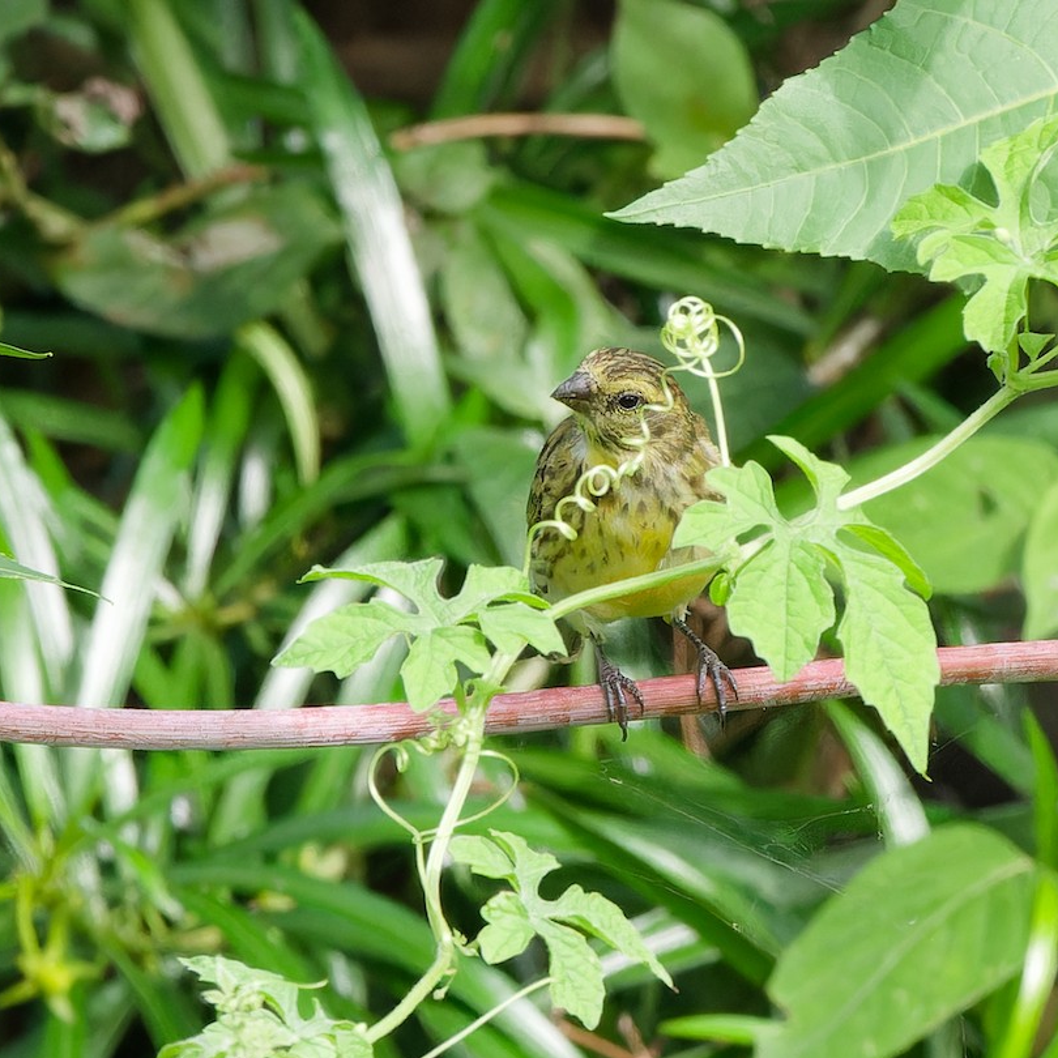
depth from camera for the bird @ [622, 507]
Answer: approximately 613 millimeters
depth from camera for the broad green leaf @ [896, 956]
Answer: approximately 697 millimeters
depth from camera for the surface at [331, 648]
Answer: approximately 448 millimeters
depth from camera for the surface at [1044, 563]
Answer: approximately 765 millimeters
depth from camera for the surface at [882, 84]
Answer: approximately 473 millimeters
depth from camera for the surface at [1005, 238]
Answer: approximately 452 millimeters
